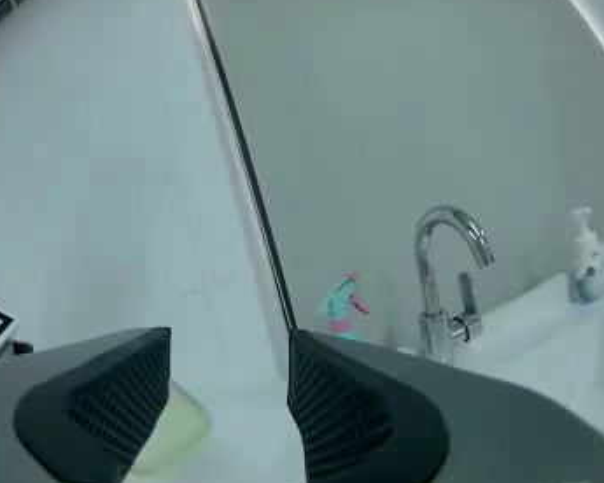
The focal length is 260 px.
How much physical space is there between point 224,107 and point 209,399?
2.250 feet

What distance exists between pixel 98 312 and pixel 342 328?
51.0 centimetres

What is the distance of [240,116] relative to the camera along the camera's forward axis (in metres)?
0.628

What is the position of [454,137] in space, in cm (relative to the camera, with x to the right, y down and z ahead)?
(39.4, -24.6, 62.3)

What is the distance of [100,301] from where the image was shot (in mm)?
474

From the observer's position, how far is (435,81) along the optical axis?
629 millimetres

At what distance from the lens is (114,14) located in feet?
1.642

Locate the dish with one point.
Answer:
(160, 429)

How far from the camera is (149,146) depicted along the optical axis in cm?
48.3

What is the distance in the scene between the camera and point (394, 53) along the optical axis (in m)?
0.633

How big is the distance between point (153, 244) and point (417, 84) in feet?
2.485

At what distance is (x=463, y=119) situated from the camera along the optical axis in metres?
0.623

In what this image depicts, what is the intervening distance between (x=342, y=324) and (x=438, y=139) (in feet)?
1.710

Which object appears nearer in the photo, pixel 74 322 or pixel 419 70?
pixel 74 322

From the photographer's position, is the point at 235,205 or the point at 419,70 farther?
the point at 419,70

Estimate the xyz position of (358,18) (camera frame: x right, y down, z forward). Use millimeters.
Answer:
(204, -643, 639)

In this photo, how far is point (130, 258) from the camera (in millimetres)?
476
